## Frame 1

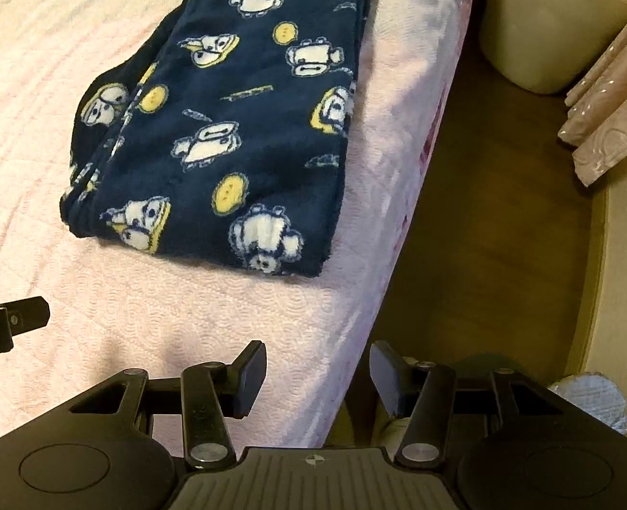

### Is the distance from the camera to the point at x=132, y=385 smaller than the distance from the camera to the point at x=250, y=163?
Yep

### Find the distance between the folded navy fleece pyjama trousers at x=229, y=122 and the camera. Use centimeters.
31.2 centimeters

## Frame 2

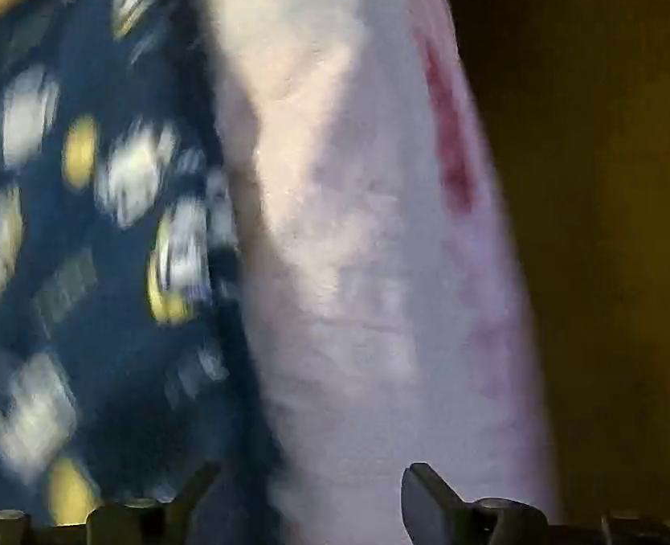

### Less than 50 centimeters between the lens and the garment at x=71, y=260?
Yep

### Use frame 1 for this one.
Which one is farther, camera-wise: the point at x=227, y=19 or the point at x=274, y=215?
The point at x=227, y=19

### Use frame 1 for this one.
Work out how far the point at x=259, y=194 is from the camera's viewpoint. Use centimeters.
27.1 centimeters

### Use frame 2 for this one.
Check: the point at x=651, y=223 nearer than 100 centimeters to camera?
Yep

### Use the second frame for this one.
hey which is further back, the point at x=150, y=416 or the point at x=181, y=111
The point at x=181, y=111

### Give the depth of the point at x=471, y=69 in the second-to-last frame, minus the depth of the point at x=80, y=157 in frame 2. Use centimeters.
69.6 centimeters

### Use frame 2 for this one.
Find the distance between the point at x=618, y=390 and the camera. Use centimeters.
76.1 centimeters

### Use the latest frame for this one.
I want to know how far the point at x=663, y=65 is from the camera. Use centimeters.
88.7 centimeters

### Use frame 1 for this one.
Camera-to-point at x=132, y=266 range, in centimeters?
32.2 centimeters

